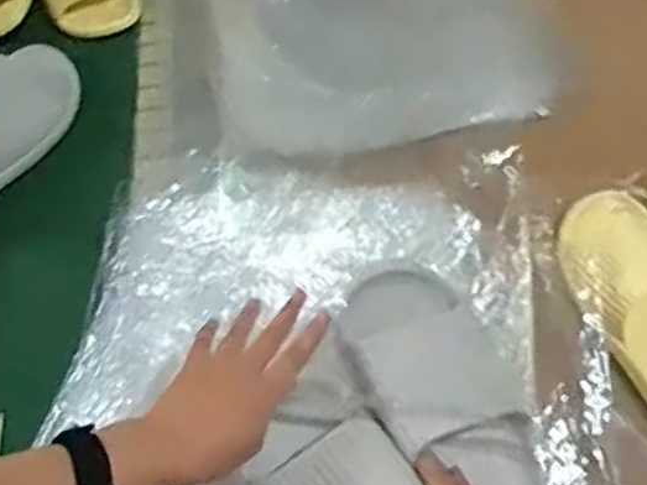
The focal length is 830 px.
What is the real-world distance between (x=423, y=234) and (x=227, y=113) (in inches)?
9.67

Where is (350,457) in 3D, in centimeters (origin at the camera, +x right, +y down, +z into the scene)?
(1.7, 14.4, 57.2)

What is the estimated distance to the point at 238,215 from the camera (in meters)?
0.79

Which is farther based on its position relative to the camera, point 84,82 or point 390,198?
point 84,82

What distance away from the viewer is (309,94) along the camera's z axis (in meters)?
0.84

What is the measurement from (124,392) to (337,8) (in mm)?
463

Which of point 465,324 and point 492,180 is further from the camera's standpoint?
point 492,180

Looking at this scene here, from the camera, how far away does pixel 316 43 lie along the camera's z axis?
87.3 centimetres

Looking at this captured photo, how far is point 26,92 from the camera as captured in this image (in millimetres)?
827

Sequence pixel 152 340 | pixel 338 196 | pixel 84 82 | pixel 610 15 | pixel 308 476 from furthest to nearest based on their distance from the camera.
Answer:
pixel 610 15 → pixel 84 82 → pixel 338 196 → pixel 152 340 → pixel 308 476

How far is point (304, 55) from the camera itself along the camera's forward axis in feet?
2.85

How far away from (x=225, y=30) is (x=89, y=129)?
184mm

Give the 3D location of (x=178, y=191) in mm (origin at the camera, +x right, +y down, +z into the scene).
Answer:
(-141, -50, 797)

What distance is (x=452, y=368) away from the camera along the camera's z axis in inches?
23.89

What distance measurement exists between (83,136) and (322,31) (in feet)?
0.91

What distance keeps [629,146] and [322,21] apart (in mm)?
444

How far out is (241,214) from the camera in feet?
2.58

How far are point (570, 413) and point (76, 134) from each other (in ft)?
1.81

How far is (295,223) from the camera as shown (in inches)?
31.01

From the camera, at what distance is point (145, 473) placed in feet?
1.70

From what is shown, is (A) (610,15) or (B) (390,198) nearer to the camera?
(B) (390,198)

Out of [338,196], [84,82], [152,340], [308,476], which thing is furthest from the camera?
[84,82]

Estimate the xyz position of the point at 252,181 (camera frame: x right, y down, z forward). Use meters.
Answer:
(-0.070, -0.060, 0.811)
